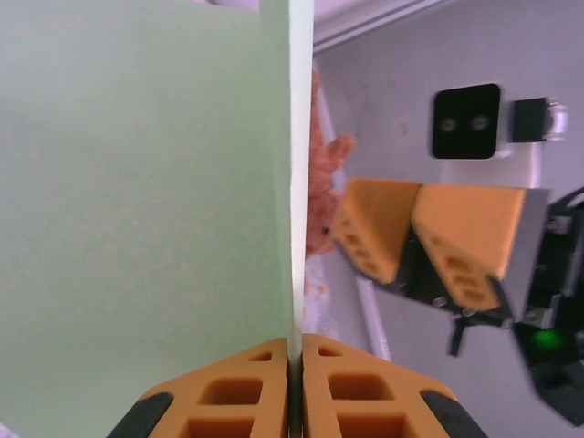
Between the point at (377, 328) and the point at (551, 151), how far is it, in centimetres? Roughly is fine. Format: JSON

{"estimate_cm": 46}

Depth to the point at (564, 45), please. [centimetres] Roughly is fine. Format: JSON

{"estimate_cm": 61}

Let me know the depth of the point at (377, 328). [centimetres] Roughly is fine. Format: JSON

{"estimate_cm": 75}

Distance of the point at (500, 95) from the lens, in centimetres? Roughly is fine. Format: JSON

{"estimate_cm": 19}

